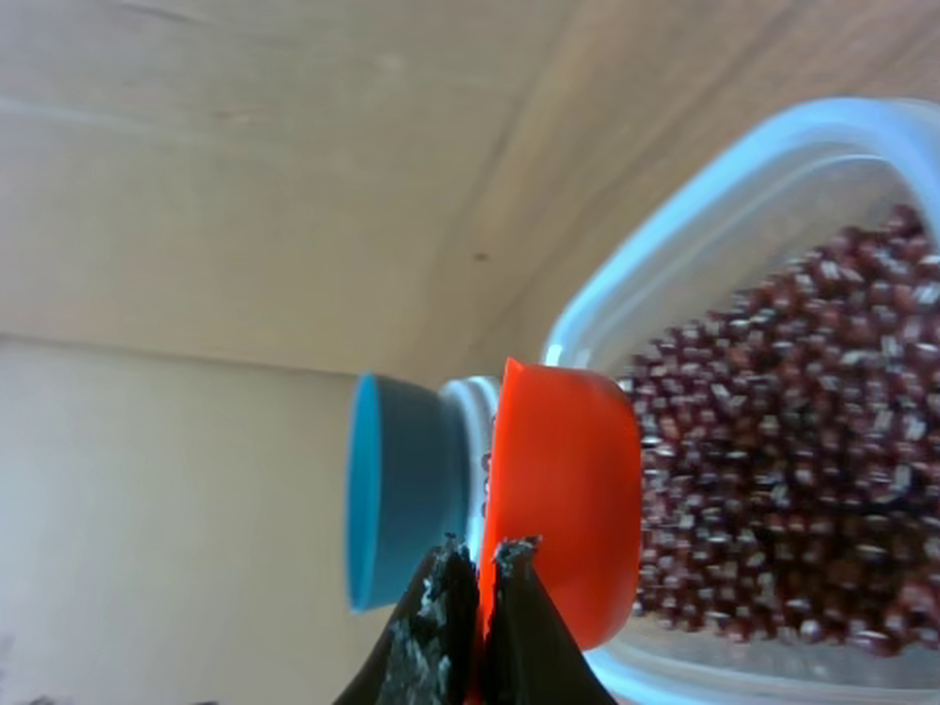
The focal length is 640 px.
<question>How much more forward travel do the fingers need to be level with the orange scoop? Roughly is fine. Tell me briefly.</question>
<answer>Estimated 2 centimeters.</answer>
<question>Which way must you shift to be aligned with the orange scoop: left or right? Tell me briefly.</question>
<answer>My answer: right.</answer>
